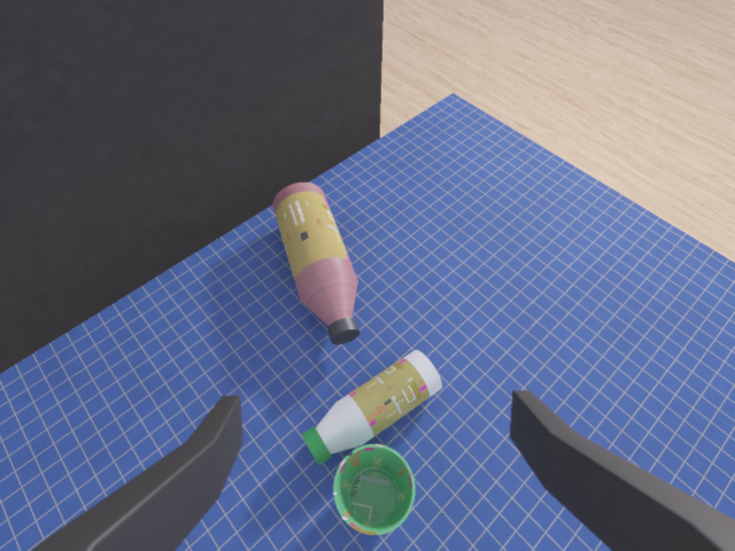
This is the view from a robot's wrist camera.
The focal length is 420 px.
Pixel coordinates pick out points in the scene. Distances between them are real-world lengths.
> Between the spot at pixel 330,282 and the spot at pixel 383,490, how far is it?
roughly 0.193 meters
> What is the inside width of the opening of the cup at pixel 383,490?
roughly 0.056 meters
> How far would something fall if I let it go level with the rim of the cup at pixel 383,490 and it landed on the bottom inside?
roughly 0.062 meters
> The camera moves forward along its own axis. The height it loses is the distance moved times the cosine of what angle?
roughly 32 degrees
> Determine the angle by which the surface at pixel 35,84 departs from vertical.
roughly 0 degrees
